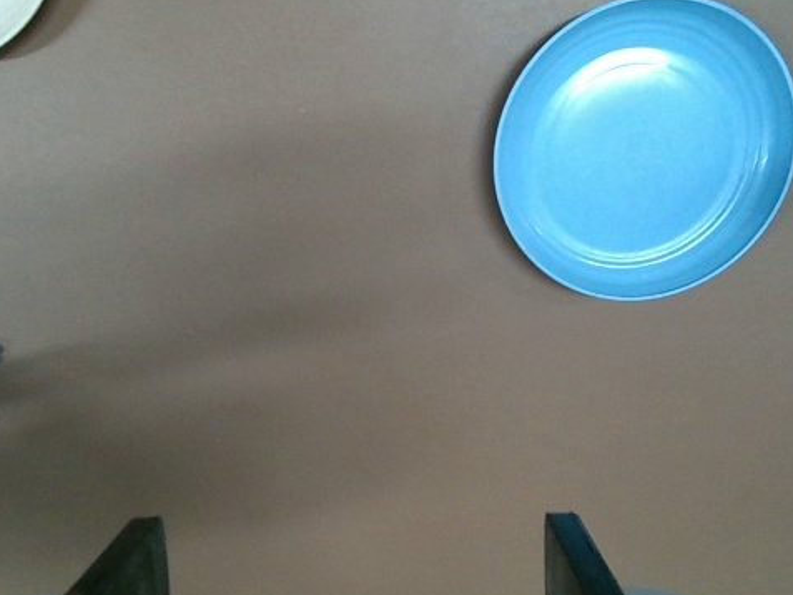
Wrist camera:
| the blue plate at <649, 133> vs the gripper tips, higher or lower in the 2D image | higher |
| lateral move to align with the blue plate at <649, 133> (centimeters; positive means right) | 18 |
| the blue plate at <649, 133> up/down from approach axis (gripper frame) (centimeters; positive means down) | -13 |
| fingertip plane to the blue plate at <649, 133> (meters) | 0.28 |
